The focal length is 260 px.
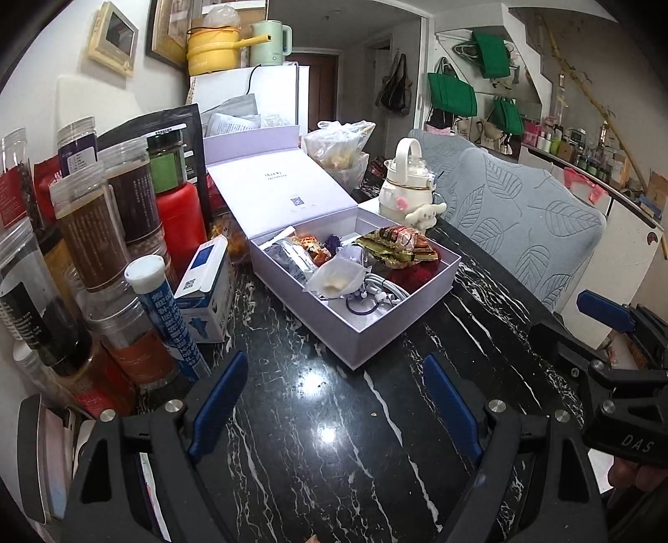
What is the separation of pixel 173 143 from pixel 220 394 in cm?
30.2

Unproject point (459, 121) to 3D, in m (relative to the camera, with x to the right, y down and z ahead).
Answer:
(1.070, -1.358, 1.660)

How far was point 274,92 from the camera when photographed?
838 millimetres

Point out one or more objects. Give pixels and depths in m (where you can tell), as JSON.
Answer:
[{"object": "silver packet", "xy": [287, 256], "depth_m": 0.335}, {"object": "open lilac box", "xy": [375, 331], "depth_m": 0.250}, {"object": "blue tube", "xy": [167, 322], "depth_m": 0.169}, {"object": "plush toy", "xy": [423, 217], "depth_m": 0.400}, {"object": "clear pouch", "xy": [334, 280]}, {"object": "small blue-white carton", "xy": [206, 289], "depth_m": 0.239}]

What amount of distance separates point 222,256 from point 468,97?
7.226 feet

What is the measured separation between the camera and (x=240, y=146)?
44.2 centimetres

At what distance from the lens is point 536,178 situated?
45.4 centimetres

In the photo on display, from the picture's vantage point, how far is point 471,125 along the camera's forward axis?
179.9 cm

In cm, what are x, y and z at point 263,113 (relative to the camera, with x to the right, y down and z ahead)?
(-29.2, -70.7, 87.8)

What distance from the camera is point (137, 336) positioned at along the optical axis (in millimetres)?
180

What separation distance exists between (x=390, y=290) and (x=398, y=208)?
17.6cm

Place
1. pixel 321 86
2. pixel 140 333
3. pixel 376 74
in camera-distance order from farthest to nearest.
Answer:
pixel 321 86
pixel 376 74
pixel 140 333

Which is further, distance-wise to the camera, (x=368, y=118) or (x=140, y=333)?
(x=368, y=118)

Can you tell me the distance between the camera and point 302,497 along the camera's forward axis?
15.4 centimetres

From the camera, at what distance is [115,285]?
0.16 meters

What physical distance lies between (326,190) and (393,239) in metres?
0.21

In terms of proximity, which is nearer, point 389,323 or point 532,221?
point 389,323

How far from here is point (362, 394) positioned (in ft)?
0.78
